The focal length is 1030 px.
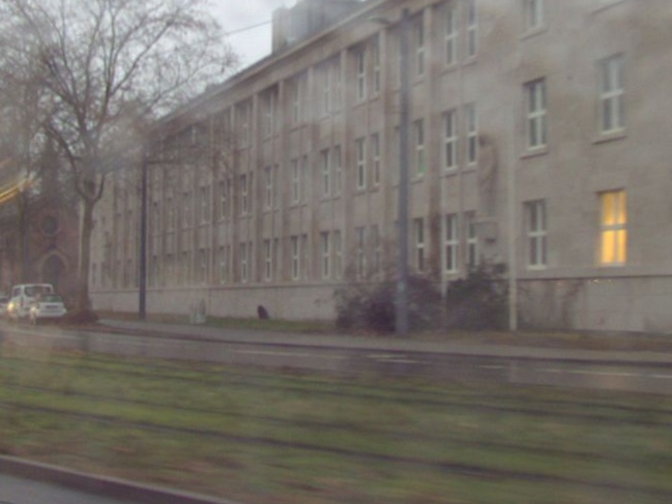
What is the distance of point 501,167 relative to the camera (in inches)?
1283

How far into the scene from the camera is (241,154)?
53915mm

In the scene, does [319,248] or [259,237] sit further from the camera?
[259,237]

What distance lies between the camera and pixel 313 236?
45260 millimetres

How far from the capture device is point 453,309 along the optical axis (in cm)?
2936

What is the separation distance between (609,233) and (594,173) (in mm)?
1671

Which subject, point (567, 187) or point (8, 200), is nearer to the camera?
point (567, 187)

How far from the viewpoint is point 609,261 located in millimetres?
28918

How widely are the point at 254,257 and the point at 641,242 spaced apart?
27.0 metres

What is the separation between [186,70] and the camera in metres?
47.1

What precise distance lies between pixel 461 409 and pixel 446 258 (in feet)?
58.1

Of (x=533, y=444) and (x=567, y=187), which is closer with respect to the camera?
(x=533, y=444)

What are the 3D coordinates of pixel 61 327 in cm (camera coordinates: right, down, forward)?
(-1218, 327, 4491)

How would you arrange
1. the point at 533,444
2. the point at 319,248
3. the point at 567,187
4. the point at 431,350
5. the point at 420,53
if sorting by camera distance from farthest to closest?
1. the point at 319,248
2. the point at 420,53
3. the point at 567,187
4. the point at 431,350
5. the point at 533,444

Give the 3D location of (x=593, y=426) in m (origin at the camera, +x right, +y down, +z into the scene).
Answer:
(2.66, 1.78, 11.02)

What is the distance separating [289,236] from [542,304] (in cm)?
1956

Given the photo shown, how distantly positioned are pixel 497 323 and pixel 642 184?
512 cm

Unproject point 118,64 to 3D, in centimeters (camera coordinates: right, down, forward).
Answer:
(-992, -829, 4641)

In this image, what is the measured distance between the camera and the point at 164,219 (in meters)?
66.1

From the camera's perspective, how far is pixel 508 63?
32.4 m

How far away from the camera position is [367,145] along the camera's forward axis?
4122 cm

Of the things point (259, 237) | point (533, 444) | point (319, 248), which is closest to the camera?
point (533, 444)

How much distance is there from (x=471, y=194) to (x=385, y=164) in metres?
5.61
